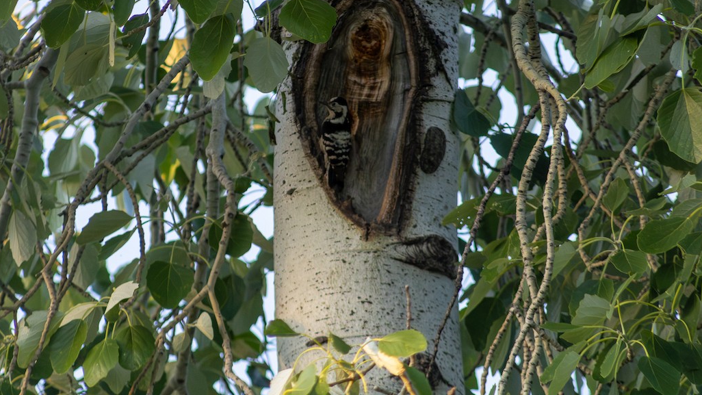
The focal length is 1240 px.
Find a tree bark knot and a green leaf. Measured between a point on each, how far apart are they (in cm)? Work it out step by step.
Tree bark knot: pixel (371, 100), depth ~ 193.1 cm
Green leaf: pixel (685, 124), depth ~ 176.1 cm
Gap in the image plane ~ 44.2 cm
Depth gap = 193.1 - 176.1 = 17.0 cm
Total distance = sqrt(gap in the image plane**2 + depth gap**2) = sqrt(44.2**2 + 17.0**2) = 47.4 cm
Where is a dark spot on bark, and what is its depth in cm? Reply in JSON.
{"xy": [428, 255], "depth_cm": 187.2}
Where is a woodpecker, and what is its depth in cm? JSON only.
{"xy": [336, 142], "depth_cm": 188.0}
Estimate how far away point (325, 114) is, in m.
1.924
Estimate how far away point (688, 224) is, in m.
1.778
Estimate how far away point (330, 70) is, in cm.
194.0
